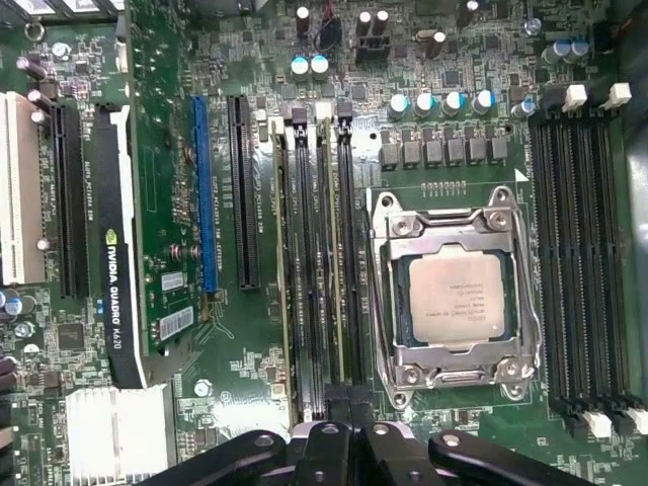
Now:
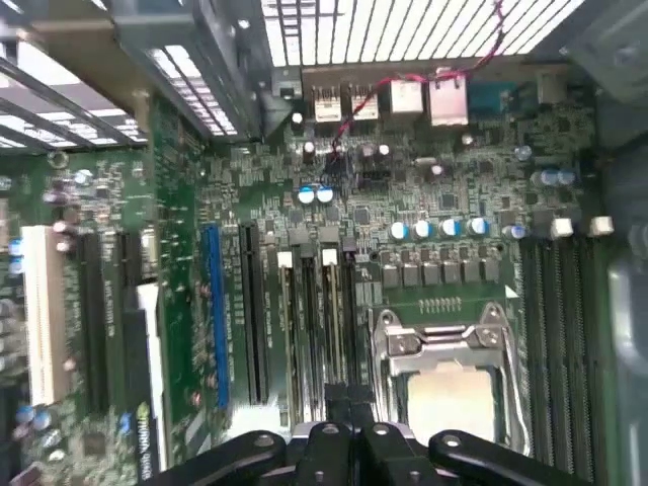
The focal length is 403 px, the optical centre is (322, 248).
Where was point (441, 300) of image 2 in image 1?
[446, 183]
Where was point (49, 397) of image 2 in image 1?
[20, 277]
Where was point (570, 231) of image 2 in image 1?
[586, 98]
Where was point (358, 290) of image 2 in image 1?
[356, 172]
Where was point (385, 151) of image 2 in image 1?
[384, 17]
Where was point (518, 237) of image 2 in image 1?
[529, 112]
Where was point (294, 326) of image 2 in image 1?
[286, 209]
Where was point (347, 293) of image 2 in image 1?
[344, 173]
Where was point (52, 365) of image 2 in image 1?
[23, 241]
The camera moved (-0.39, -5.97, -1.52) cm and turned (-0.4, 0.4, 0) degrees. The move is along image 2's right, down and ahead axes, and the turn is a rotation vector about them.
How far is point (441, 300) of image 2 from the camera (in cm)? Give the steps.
In image 1: (446, 183)
Lens distortion: small
Without the rotation = (446, 183) rotated by (0.4, -0.4, 0) degrees = (443, 180)
Disparity in y = 180 - 300 = -120 px
Pixels from centre = 180 - 248 = -68 px
Depth = (focal length * move down - pixels from centre * move ahead) / disparity = (403 * (-5.97) - (-68) * (-1.52)) / (-120) = (-2405.91 - 103.36) / (-120) = -2509.27 / (-120) = 20.9 cm
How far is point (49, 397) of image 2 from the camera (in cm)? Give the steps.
In image 1: (20, 277)
Lens distortion: small
Without the rotation = (20, 277) rotated by (0.4, -0.4, 0) degrees = (16, 274)
Disparity in y = 274 - 397 = -123 px
Pixels from centre = 274 - 248 = 26 px
Depth = (focal length * move down - pixels from centre * move ahead) / disparity = (403 * (-5.97) - 26 * (-1.52)) / (-123) = (-2405.91 - (-39.52)) / (-123) = -2366.39 / (-123) = 19.2 cm
